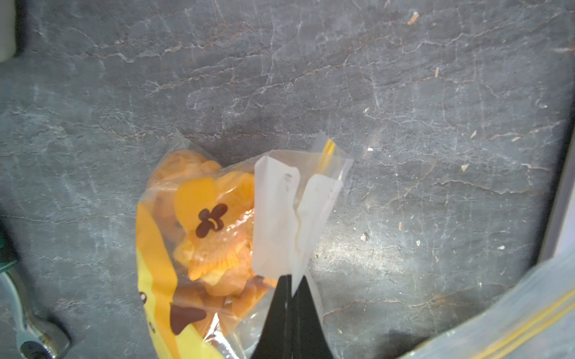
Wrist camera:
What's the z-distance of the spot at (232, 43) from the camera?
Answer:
around 14.4 cm
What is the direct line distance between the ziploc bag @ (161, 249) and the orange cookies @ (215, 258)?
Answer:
around 3.1 cm
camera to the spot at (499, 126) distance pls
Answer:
around 15.3 cm
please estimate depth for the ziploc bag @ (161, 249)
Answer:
around 11.1 cm
